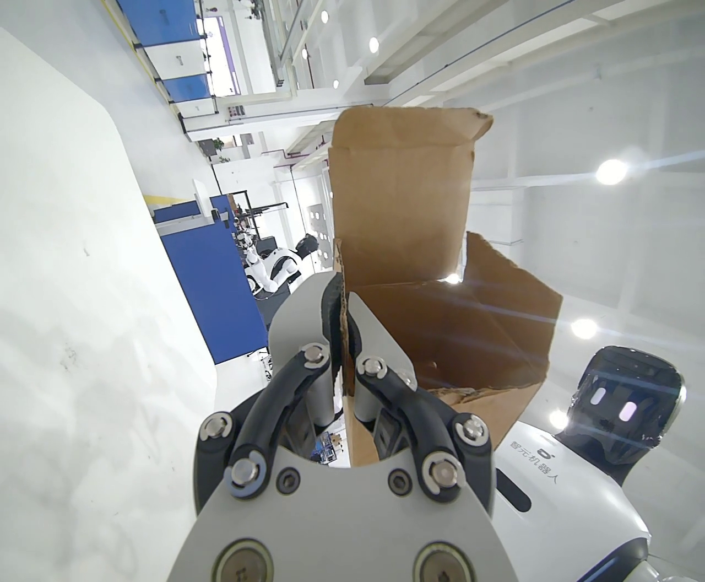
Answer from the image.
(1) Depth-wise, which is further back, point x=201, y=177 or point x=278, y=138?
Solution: Point x=278, y=138.
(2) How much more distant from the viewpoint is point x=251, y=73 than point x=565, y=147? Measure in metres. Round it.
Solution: Approximately 2.3 m.
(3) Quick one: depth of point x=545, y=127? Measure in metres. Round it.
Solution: Approximately 3.4 m.
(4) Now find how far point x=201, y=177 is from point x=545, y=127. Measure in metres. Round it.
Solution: Approximately 6.3 m.
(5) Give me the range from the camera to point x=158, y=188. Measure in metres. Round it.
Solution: Approximately 3.0 m.
